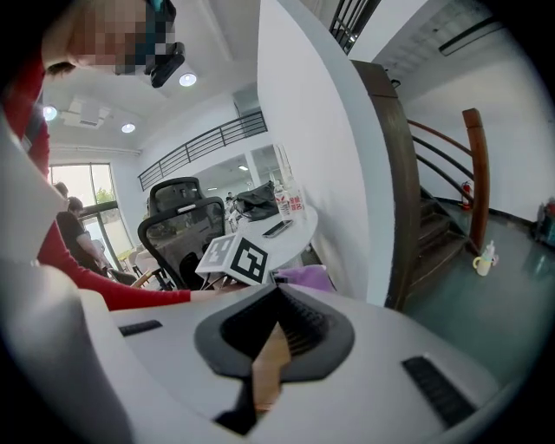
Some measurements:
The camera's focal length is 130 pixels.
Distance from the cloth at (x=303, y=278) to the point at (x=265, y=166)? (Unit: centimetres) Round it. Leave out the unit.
426
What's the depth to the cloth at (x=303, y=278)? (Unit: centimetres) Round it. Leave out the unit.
28
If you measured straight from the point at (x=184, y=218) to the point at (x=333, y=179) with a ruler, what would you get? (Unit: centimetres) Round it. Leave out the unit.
71
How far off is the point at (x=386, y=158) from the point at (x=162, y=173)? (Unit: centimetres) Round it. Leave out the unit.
591
